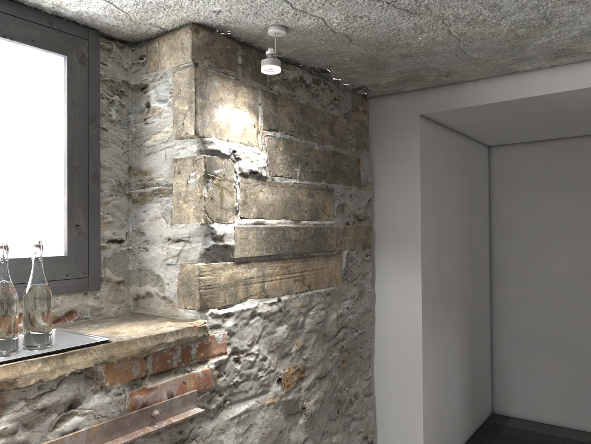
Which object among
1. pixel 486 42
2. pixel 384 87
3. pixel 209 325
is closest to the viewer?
pixel 209 325

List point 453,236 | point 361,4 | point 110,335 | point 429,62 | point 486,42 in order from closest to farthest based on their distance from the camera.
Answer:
point 110,335
point 361,4
point 486,42
point 429,62
point 453,236

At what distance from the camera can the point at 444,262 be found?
3.06m

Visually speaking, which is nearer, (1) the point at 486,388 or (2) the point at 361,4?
(2) the point at 361,4

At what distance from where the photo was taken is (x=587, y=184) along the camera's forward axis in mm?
3505

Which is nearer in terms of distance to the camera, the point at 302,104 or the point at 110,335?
the point at 110,335

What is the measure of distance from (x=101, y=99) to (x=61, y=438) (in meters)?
1.19

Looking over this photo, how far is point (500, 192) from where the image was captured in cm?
384

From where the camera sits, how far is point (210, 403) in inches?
72.8

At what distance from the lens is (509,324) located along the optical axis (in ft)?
12.4

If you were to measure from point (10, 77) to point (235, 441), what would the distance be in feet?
4.95

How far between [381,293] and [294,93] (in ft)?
4.10

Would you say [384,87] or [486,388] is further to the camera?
[486,388]

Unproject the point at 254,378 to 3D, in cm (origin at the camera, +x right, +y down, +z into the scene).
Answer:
(-16, 62, 205)

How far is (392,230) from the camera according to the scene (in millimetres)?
2869

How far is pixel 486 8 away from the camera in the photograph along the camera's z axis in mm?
1759

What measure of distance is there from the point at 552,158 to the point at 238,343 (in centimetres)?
279

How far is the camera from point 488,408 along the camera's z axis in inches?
149

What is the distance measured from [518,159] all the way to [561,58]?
1.58 meters

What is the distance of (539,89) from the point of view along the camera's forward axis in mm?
2432

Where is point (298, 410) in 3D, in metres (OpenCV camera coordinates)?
(0.01, 0.85, 2.30)

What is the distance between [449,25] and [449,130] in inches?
52.7

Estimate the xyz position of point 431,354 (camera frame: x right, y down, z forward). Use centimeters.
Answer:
(76, 74, 287)
